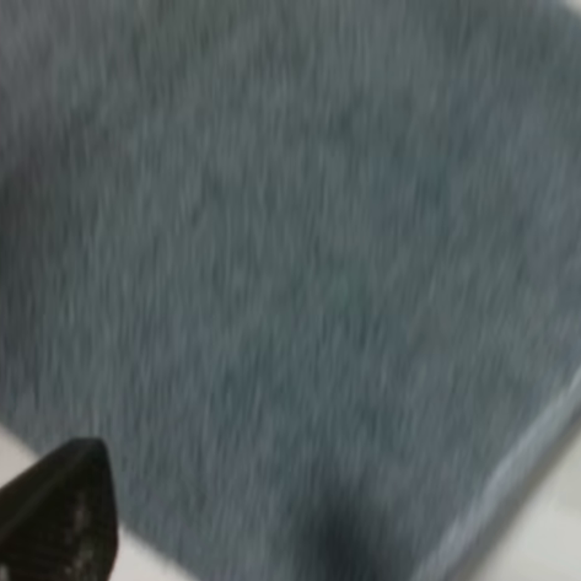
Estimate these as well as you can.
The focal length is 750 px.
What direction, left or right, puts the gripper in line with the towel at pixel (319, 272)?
Left.
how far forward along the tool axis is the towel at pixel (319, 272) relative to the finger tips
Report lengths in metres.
0.078 metres.
